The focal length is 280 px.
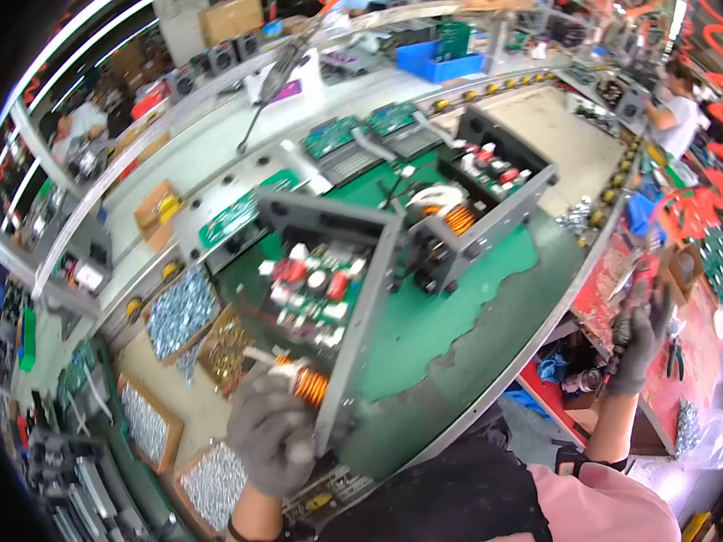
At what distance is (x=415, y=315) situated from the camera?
0.421 metres

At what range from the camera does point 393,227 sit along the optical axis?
1.016 feet

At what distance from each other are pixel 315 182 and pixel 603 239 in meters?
0.653

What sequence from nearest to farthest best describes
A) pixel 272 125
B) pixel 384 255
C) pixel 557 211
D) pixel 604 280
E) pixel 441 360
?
pixel 384 255 → pixel 441 360 → pixel 604 280 → pixel 557 211 → pixel 272 125

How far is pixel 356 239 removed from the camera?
1.165ft

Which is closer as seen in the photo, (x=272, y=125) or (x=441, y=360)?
(x=441, y=360)

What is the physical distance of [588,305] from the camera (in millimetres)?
409

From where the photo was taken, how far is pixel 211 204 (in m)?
0.466

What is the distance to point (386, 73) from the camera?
76.5cm

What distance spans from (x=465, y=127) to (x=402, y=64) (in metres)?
0.533

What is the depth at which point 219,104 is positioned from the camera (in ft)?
2.671

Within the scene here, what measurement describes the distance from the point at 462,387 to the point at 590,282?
0.364 meters

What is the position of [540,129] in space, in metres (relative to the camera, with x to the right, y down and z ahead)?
(0.640, -0.532, 0.768)

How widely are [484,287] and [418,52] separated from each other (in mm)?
880

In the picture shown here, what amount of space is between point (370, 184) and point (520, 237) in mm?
317

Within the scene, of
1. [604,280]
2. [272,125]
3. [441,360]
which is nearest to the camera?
[441,360]

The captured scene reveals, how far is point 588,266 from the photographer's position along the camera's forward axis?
1.431 ft

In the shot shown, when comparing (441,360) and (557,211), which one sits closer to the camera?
(441,360)

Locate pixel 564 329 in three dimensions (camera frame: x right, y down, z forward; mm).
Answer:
(421, 124, 460)

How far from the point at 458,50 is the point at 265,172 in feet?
3.044

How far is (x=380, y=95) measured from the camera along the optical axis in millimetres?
717

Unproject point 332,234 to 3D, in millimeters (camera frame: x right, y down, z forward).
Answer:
(-39, -48, 365)
